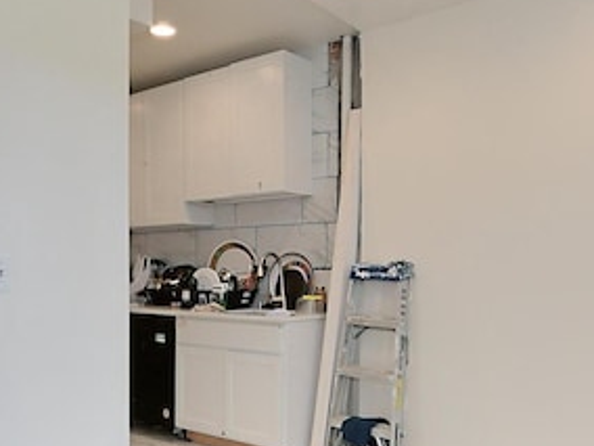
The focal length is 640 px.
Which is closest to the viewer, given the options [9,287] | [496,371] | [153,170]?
[9,287]

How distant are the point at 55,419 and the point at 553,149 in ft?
8.03

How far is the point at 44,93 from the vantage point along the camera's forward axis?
79.4 inches

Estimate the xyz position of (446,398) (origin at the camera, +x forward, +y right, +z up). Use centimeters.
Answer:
(330, 76, -91)

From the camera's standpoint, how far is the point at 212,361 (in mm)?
3681

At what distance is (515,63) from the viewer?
3220 mm

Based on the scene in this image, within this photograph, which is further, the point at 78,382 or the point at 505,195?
the point at 505,195

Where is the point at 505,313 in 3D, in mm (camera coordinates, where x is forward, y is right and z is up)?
(3159, 996, -446)

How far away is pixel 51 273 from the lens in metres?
1.99

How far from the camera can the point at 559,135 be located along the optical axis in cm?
308

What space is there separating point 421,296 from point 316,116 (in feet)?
4.29

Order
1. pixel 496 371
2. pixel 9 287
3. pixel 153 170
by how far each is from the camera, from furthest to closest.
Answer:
pixel 153 170 → pixel 496 371 → pixel 9 287

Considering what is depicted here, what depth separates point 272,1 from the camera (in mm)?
3269

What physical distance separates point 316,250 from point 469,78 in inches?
52.7

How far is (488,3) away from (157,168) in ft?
7.58

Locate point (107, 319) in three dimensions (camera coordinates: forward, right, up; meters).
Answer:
(2.16, -0.67, -0.34)

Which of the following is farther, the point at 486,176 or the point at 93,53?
the point at 486,176

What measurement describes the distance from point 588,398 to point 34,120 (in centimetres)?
257

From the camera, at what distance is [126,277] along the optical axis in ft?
7.32

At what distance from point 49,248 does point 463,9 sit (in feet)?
7.91

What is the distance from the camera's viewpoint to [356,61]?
150 inches

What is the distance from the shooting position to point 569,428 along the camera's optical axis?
9.67 ft

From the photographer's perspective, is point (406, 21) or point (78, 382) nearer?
point (78, 382)
